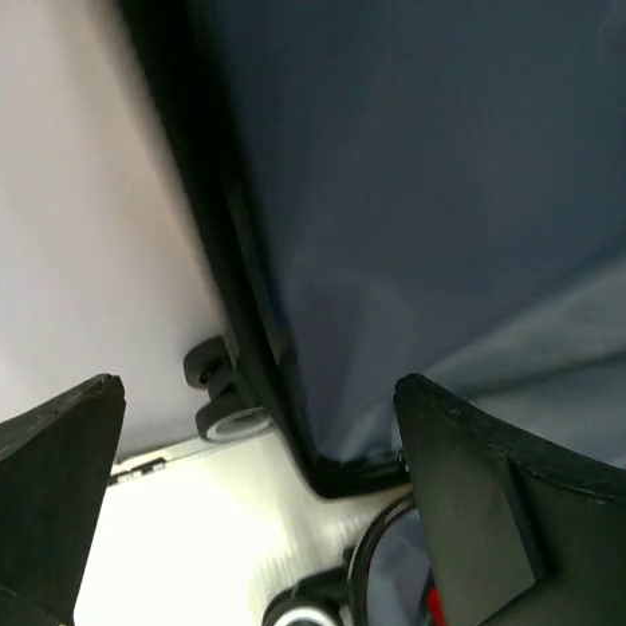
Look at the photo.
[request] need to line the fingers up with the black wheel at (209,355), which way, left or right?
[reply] Left.
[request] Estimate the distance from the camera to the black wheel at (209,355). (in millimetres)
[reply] 327 mm.
